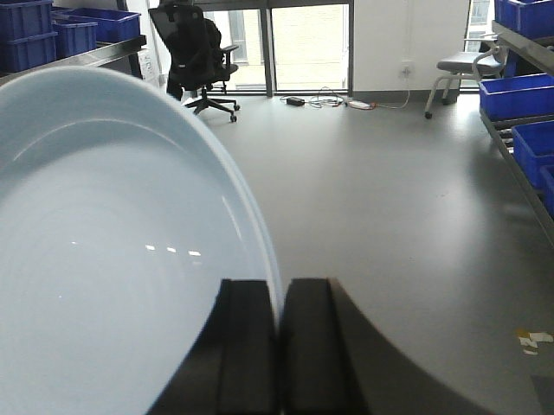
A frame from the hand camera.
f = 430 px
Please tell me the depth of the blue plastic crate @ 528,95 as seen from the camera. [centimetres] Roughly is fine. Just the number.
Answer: 255
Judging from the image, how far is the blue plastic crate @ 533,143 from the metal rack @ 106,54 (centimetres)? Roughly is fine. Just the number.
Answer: 257
